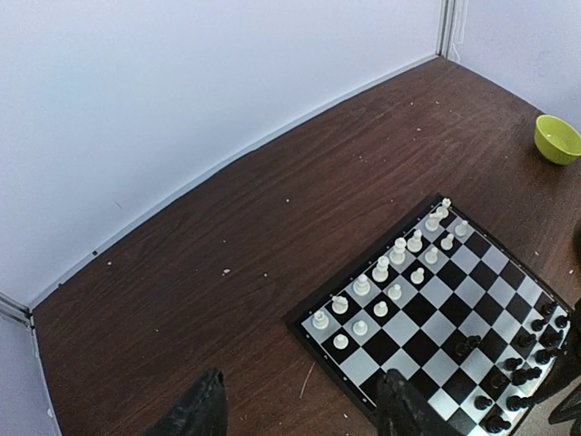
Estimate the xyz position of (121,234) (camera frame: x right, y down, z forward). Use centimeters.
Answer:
(-30.6, 1.3, 46.8)

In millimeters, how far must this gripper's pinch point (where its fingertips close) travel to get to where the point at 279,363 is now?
259

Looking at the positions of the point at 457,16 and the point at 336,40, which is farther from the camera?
the point at 457,16

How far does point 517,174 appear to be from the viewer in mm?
433

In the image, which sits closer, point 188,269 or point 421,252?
point 421,252

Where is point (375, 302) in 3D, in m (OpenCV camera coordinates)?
(0.088, 0.086, 0.338)

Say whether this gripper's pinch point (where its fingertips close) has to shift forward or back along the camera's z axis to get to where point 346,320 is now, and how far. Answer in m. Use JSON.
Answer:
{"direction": "forward", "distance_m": 0.238}

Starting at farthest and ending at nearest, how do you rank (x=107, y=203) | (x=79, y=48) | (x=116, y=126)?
(x=107, y=203)
(x=116, y=126)
(x=79, y=48)

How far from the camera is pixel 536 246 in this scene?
358 mm

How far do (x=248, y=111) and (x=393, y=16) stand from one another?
1.316 feet

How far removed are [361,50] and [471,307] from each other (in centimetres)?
53.6

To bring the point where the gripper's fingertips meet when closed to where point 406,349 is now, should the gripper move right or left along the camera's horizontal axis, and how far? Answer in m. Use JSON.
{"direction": "right", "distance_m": 0.117}

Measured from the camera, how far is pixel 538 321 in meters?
0.282

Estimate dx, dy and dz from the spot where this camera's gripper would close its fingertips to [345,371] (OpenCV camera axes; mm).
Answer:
(49, 102, 206)

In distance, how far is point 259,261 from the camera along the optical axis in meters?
0.407

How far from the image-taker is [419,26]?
61.5 cm

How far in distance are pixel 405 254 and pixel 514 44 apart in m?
0.651

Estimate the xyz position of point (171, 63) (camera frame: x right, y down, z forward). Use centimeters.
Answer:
(-18.2, -23.3, 36.8)

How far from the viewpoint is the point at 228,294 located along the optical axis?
0.385m

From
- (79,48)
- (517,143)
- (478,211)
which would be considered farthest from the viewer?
(517,143)

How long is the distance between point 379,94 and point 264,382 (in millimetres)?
569

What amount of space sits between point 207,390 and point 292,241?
34.3 cm

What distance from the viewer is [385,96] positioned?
0.583 metres

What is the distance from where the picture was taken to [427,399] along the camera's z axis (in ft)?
0.881

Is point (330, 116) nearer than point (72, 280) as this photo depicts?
No

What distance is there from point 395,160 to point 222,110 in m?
0.298

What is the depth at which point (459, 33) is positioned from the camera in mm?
643
